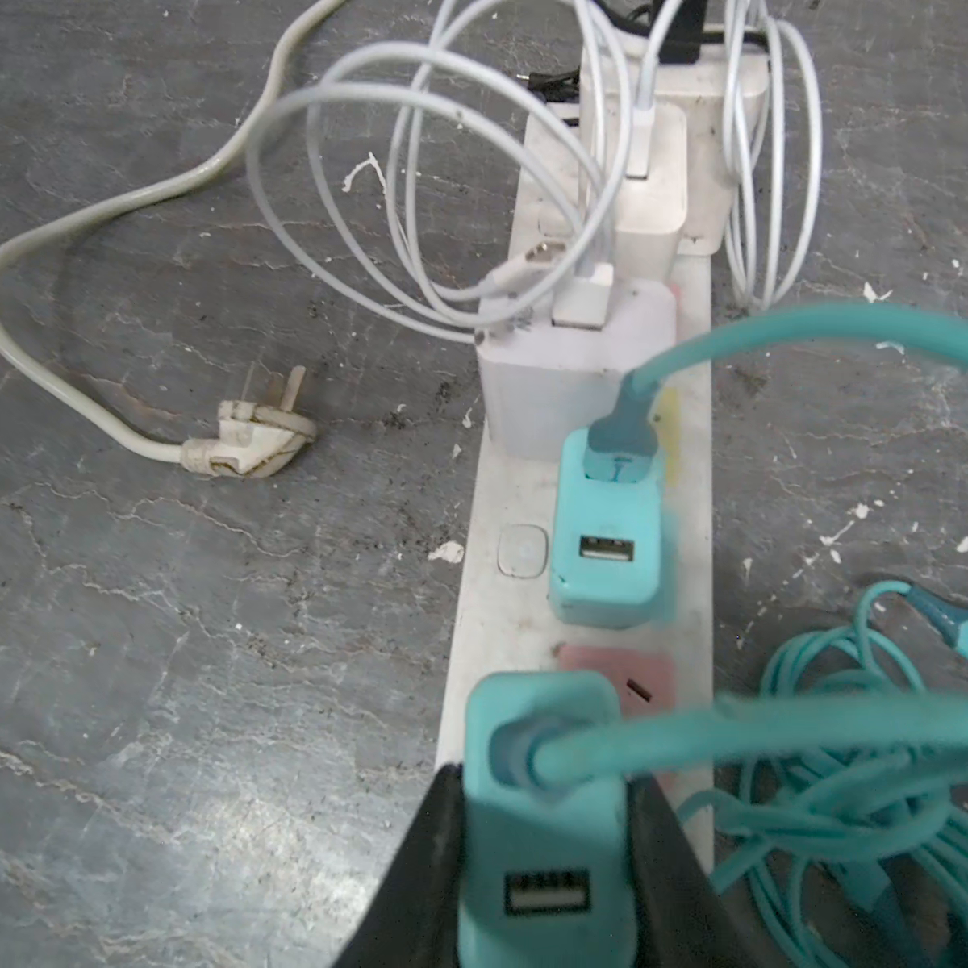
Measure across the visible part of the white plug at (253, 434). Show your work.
True span ≈ 4.8 cm
Endpoints: (184, 467), (297, 414)
Apparent span = √((297 − 184)² + (467 − 414)²) = 125 px
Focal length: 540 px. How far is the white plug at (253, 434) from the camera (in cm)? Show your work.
Distance from the camera = focal length × true span / apparent span = 540 × 4.8 / 125 = 20.7 cm
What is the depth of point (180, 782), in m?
0.179
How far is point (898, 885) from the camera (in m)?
0.164
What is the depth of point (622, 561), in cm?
12.4
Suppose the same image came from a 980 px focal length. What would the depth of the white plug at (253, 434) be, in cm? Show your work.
Distance from the camera = focal length × true span / apparent span = 980 × 4.8 / 125 = 37.6 cm
